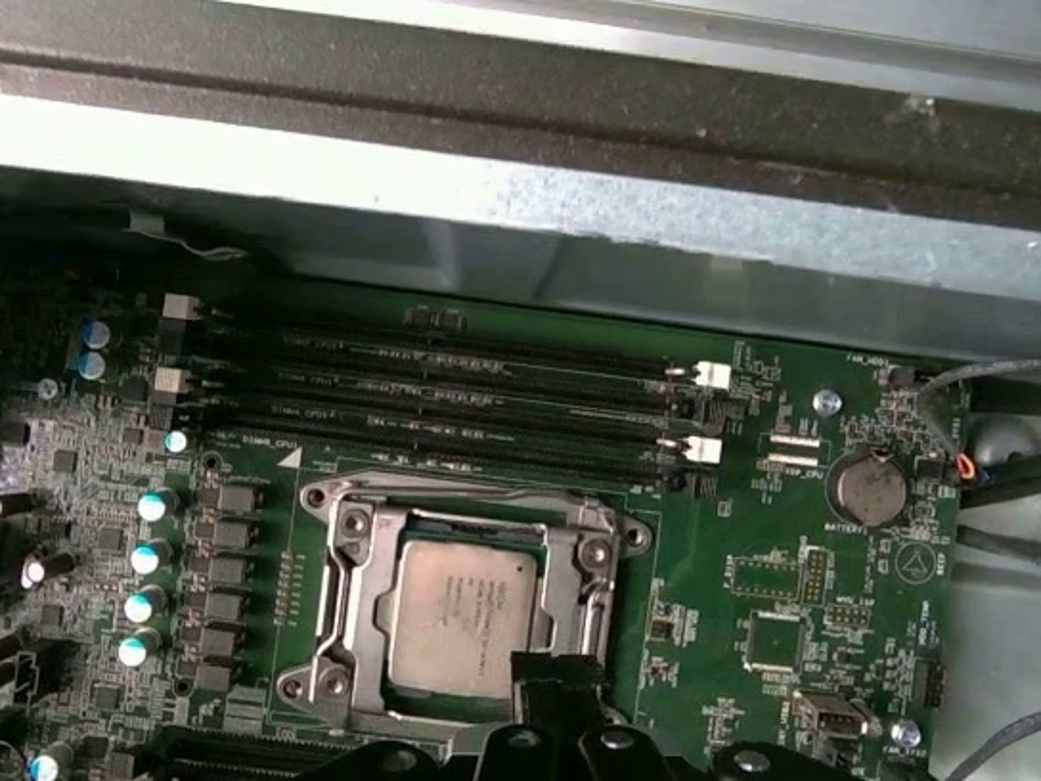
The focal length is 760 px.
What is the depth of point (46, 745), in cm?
21.9
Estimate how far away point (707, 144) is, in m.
0.07
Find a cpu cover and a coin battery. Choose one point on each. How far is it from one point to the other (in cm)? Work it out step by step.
Cpu cover: pixel (339, 571), depth ≈ 21.6 cm
Coin battery: pixel (871, 485), depth ≈ 21.8 cm
Offset in the image plane ≈ 15.5 cm
Depth offset = 21.8 - 21.6 = 0.2 cm
Total distance = sqrt(offset in the image plane^2 + depth offset^2) = sqrt(15.5^2 + 0.2^2) = 15.5 cm
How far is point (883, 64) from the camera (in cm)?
24.6
